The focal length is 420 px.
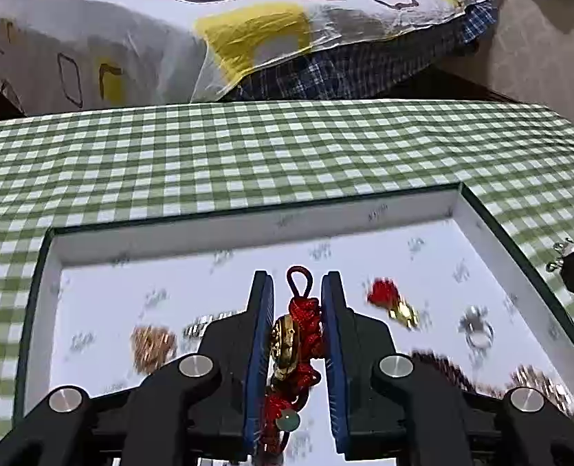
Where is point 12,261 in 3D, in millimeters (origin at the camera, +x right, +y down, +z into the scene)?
(-215, 29, 284)

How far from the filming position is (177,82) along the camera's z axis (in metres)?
0.535

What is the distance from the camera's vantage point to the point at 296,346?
0.122 meters

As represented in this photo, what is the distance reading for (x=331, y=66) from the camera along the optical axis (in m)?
0.702

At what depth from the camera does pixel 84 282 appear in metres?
0.277

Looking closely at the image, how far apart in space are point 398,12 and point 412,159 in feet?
2.062

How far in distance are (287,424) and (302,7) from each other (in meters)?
0.652

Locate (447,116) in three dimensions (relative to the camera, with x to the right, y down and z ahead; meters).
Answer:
(0.219, -0.155, 0.534)

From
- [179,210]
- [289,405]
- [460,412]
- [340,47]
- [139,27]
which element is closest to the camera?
[460,412]

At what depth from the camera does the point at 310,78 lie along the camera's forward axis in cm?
66.7

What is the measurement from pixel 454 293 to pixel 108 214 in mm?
280

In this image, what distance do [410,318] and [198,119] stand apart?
34.3 centimetres

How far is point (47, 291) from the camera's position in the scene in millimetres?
249

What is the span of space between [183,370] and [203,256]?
229 mm

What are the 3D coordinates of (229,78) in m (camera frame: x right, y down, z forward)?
(-0.076, -0.198, 0.521)

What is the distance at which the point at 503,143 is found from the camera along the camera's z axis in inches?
18.84

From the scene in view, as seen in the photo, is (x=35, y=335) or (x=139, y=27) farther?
(x=139, y=27)

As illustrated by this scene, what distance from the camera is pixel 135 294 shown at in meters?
0.275

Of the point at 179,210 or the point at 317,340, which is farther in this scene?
the point at 179,210

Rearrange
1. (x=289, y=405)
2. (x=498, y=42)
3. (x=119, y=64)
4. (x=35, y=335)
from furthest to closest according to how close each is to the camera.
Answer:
(x=498, y=42) → (x=119, y=64) → (x=35, y=335) → (x=289, y=405)

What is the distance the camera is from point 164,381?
0.075 m

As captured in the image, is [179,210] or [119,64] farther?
[119,64]

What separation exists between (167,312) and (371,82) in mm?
784
